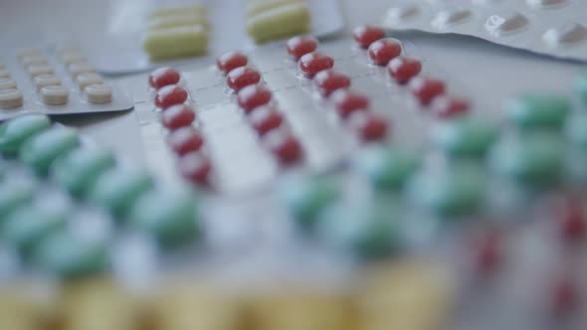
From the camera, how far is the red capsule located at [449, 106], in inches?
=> 8.7 inches.
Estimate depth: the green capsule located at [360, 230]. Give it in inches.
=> 7.3 inches.
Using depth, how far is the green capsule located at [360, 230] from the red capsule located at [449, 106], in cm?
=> 4.8 centimetres.
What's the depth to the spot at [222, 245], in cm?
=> 19.7 centimetres.
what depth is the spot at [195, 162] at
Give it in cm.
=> 21.6 centimetres.
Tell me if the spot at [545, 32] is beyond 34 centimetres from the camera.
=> No.
